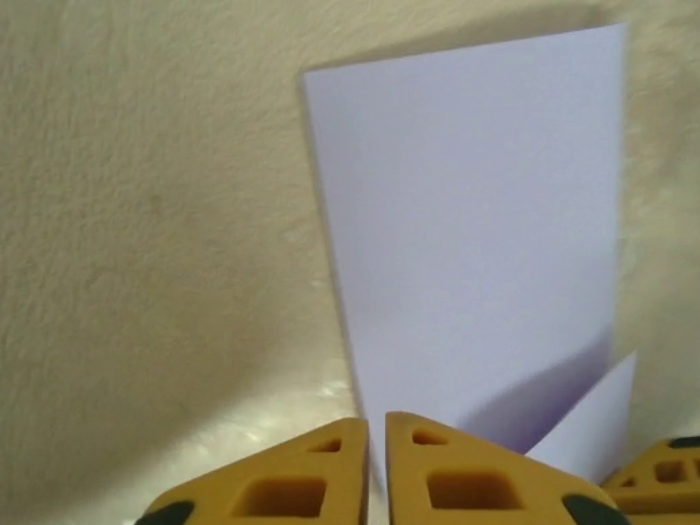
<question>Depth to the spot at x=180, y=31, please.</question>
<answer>82 millimeters</answer>
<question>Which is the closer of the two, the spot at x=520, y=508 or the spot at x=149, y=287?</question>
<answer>the spot at x=520, y=508</answer>
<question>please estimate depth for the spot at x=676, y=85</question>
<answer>167 millimeters</answer>
